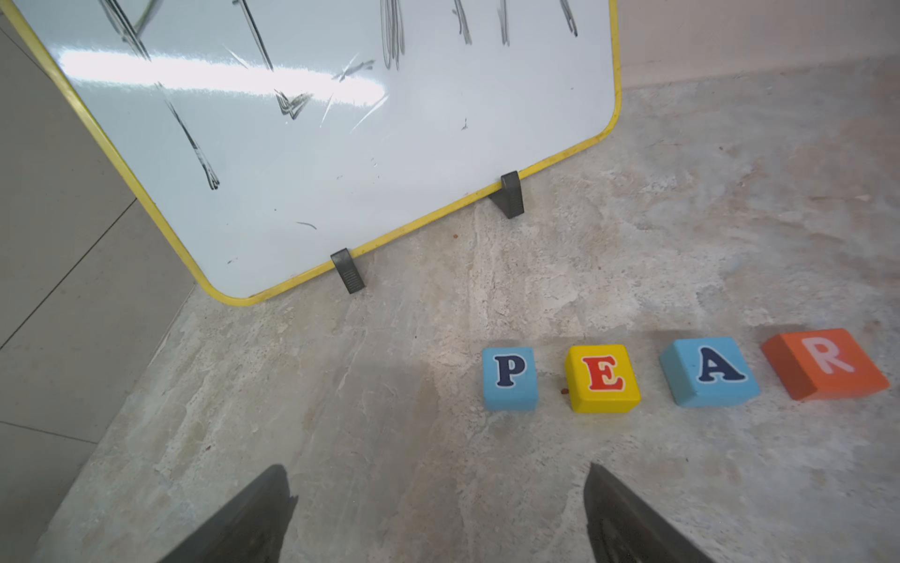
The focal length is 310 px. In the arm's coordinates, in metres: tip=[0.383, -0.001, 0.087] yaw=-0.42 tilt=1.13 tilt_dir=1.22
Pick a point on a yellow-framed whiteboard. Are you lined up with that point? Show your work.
Yellow-framed whiteboard: at (341, 146)
Spot straight below the gripper: (462, 504)
Gap right in the image ≈ -0.062 m
Gap up in the image ≈ 0.184 m
Image right, in the arm's axes = (cos(yaw), sin(yaw)) = (cos(-0.42), sin(-0.42)) = (0.913, -0.408)
Image up, in the arm's axes = (-sin(yaw), cos(yaw)) = (0.408, 0.913)
Move = gap right × image right + gap up × image up = -0.062 × (0.913, -0.408) + 0.184 × (0.408, 0.913) = (0.018, 0.193) m
Target = tip + move = (0.383, -0.001) + (0.018, 0.193) = (0.401, 0.192) m
Length of the move = √(0.018² + 0.193²) = 0.194 m
Lined up (within 0.02 m)? 0.194 ≥ 0.02, so no
